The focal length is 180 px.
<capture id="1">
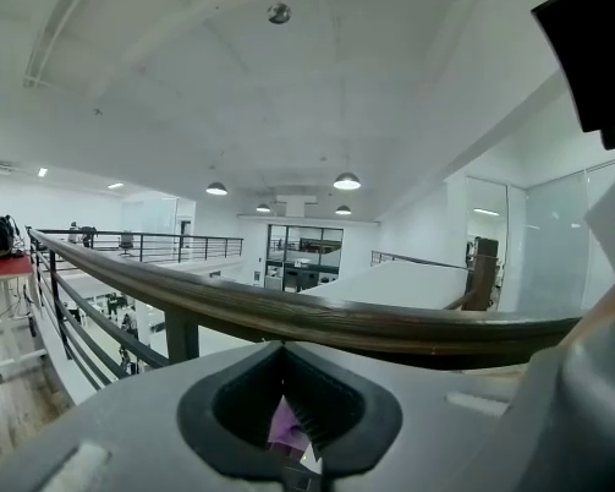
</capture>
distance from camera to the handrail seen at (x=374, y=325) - 0.7 ft
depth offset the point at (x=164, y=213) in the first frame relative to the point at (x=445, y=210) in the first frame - 10.0 ft
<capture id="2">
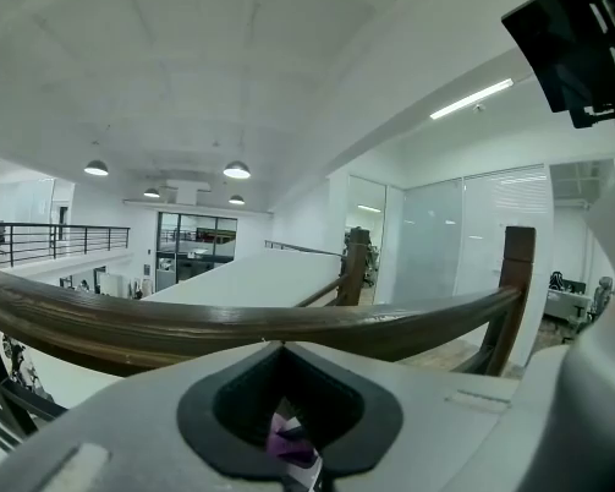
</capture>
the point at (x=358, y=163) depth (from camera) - 10.1 ft
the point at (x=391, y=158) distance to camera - 10.8 ft
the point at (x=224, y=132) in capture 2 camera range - 12.0 ft
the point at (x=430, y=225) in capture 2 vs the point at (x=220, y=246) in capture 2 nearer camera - The point at (x=430, y=225) in capture 2
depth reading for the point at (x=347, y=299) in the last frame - 6.0 ft
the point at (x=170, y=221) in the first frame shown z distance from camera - 17.9 ft
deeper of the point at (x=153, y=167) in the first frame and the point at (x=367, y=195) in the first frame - The point at (x=367, y=195) in the first frame
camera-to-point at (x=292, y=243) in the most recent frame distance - 15.1 ft
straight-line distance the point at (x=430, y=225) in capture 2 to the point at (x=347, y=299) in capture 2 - 7.2 ft
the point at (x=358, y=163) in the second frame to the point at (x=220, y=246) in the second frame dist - 20.5 ft
